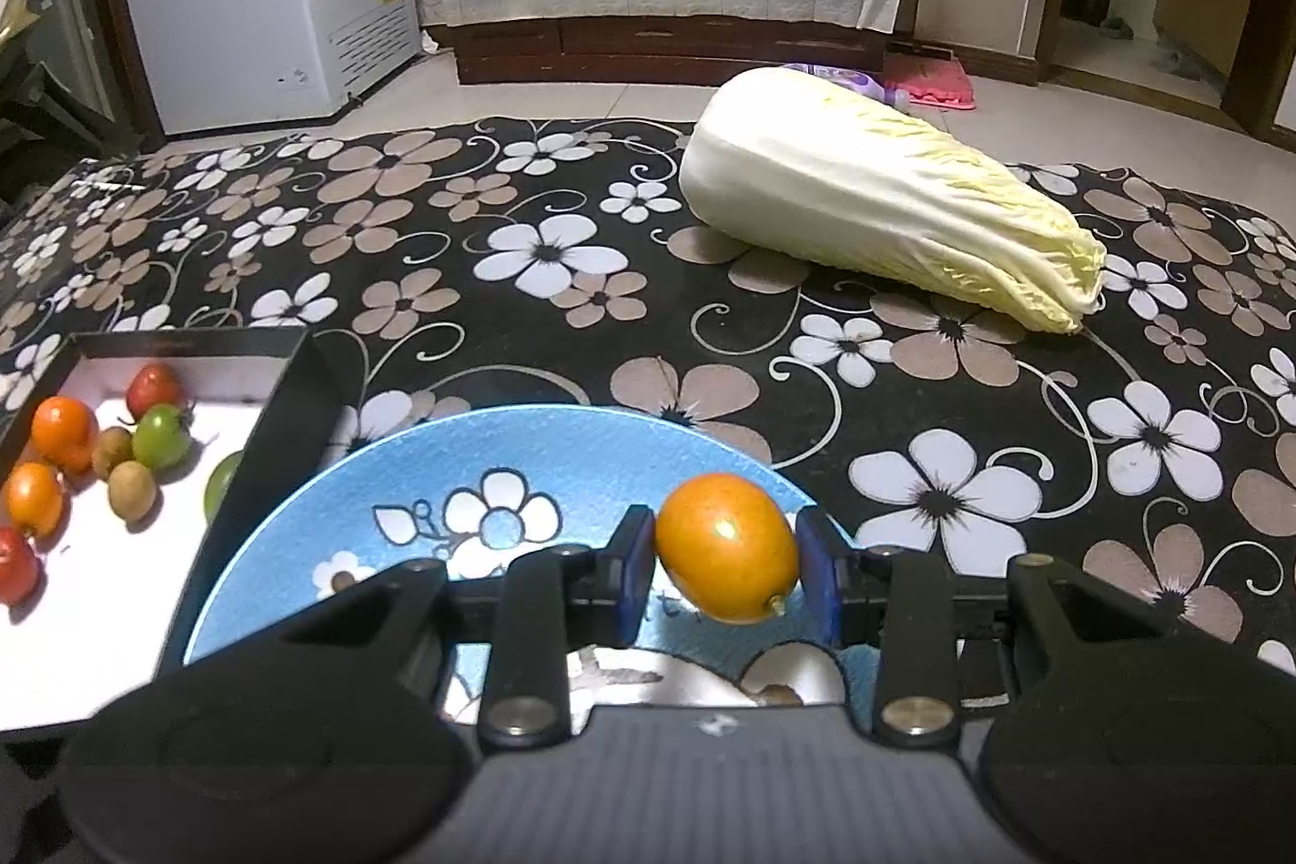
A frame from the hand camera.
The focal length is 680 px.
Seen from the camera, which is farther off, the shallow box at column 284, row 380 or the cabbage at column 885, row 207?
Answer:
That's the cabbage.
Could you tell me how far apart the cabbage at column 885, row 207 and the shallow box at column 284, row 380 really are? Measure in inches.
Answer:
Estimated: 9.7 in.
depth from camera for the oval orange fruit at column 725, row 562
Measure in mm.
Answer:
I'd say 128 mm.
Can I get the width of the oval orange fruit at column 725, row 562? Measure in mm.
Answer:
It's about 27 mm across.
